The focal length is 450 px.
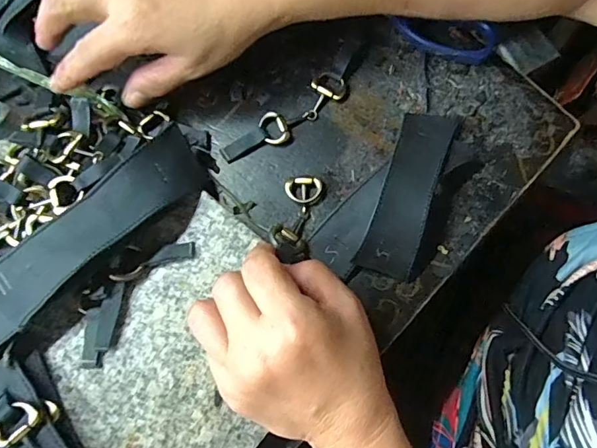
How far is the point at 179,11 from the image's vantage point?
267 millimetres

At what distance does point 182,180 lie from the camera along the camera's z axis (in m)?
0.298

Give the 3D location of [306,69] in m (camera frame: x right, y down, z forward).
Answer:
(0.007, -0.115, 0.337)

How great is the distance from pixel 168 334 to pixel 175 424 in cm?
5.3

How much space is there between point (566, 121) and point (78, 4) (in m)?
0.333

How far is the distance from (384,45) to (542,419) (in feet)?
0.953

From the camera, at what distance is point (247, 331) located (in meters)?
0.229

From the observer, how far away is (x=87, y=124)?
12.24 inches

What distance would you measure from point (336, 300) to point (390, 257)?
60 millimetres

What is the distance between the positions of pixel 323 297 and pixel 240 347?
0.052 m

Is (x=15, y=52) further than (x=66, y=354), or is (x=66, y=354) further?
(x=15, y=52)

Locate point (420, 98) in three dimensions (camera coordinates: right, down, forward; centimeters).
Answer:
(9.0, -9.2, 32.1)

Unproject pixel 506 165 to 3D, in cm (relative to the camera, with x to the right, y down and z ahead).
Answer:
(15.0, -4.2, 30.8)

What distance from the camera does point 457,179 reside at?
1.015 feet

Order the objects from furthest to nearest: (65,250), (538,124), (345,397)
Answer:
(538,124), (65,250), (345,397)

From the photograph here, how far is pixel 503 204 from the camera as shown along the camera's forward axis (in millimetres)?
301

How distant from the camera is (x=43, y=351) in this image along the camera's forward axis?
285 millimetres

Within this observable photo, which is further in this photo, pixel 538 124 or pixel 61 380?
pixel 538 124

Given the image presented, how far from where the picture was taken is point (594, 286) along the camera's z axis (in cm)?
30.6

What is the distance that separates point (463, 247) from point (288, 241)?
12.0cm

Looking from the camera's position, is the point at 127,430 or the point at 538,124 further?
the point at 538,124

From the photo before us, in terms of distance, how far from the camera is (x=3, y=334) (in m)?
0.267

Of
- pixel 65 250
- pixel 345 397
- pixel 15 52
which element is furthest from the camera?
pixel 15 52
